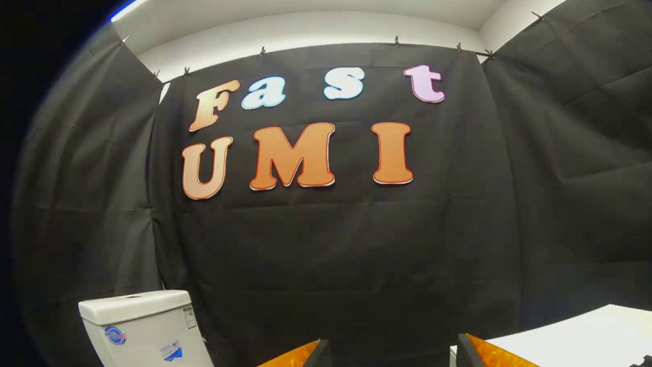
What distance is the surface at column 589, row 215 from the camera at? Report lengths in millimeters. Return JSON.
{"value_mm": 599}
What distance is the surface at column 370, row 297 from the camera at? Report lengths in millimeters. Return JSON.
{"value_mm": 1025}
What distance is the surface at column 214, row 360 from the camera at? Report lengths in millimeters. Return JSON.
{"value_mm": 1120}
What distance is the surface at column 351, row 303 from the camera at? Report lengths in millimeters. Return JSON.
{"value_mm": 1033}
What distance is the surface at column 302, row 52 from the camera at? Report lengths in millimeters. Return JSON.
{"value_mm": 1475}
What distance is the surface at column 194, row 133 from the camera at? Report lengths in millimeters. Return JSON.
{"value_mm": 1431}
